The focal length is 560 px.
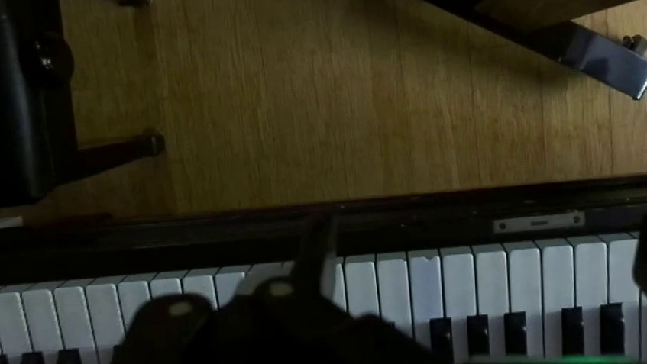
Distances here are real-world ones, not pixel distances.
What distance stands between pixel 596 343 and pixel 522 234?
9.5 cm

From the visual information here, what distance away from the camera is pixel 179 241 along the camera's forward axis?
0.432 meters

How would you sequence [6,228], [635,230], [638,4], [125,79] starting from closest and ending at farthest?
[635,230] → [6,228] → [638,4] → [125,79]

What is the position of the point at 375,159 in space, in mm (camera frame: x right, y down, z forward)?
(108, -47, 1145)

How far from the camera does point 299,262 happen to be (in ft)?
0.433

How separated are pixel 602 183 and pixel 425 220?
0.144 m

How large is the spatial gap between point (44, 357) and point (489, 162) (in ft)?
2.922

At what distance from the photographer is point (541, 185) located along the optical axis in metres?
0.438

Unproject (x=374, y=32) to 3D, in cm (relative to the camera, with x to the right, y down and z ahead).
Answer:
(10.2, -29.8, 110.4)

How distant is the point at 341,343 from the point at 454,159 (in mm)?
1072

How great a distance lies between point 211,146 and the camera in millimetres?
1180

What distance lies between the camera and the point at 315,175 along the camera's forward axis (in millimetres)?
1164

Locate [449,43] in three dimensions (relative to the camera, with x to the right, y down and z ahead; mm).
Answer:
(251, -277, 1092)

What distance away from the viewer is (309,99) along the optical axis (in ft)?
3.741

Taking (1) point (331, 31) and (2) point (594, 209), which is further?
(1) point (331, 31)

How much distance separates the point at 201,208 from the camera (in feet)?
3.948

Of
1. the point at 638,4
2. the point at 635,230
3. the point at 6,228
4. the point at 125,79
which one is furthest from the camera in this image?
the point at 125,79

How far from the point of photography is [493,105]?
1.102 meters

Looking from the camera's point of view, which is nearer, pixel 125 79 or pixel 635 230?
pixel 635 230

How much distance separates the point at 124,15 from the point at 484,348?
1.022 metres

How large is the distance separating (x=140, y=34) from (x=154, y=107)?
14.8 cm

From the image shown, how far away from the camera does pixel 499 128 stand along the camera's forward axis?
43.65 inches

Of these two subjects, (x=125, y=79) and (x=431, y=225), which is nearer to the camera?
(x=431, y=225)
